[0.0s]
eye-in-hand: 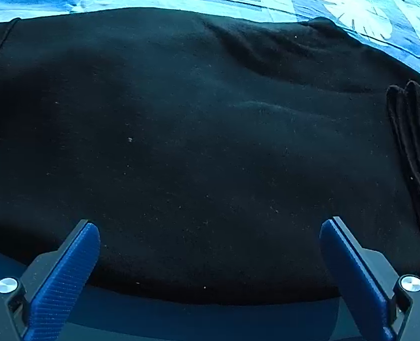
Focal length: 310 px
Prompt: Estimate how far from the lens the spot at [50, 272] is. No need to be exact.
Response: 8 cm

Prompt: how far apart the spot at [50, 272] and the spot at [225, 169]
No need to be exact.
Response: 10 cm

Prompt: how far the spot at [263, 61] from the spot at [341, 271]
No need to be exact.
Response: 17 cm

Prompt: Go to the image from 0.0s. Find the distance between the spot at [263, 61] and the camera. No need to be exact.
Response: 22 cm

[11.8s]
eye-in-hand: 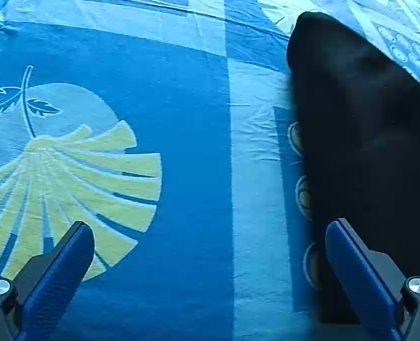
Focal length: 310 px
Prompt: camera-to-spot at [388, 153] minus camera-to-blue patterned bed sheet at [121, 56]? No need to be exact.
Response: -4 cm

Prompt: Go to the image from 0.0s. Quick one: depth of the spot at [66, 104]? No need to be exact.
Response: 16 cm

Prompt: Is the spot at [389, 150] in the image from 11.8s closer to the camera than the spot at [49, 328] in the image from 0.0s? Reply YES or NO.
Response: NO

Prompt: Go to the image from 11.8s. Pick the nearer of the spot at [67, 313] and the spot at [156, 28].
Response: The spot at [67, 313]

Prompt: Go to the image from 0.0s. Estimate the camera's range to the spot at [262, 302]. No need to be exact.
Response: 14 cm

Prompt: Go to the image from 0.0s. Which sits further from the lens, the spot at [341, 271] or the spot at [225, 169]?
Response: The spot at [225, 169]

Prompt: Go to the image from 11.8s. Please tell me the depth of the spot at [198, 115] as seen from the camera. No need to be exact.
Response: 23 cm

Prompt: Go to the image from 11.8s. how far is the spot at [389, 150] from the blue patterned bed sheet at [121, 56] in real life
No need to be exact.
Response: 22 cm

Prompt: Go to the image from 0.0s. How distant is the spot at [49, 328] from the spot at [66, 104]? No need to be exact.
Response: 13 cm

